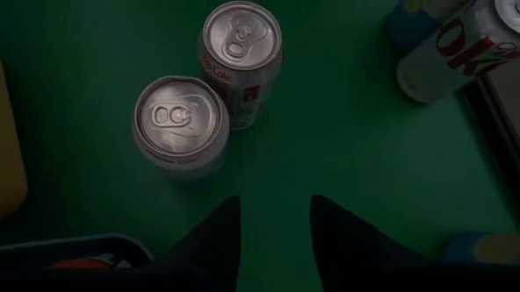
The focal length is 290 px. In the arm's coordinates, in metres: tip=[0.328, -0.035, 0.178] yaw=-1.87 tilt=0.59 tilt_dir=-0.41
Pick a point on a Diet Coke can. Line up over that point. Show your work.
Diet Coke can: pixel (472, 45)
Where the gripper would land: (235, 218)
Gap right in the picture: about 0.201 m
Gap up in the picture: about 0.148 m
Picture right, in the arm's axes = (cos(yaw), sin(yaw)) = (cos(-1.87), sin(-1.87)) = (-0.295, -0.956)
Picture up, in the arm's axes = (-sin(yaw), cos(yaw)) = (0.956, -0.295)
Move = gap right * picture right + gap up * picture up = 0.201 * (-0.295, -0.956) + 0.148 * (0.956, -0.295) = (0.082, -0.236) m
New position = tip + move = (0.328, -0.035) + (0.082, -0.236) = (0.410, -0.271) m
Length of the move = sqrt(0.082^2 + (-0.236)^2) = 0.250 m
Already lined up (within 0.02 m)? 0.250 >= 0.02, so no
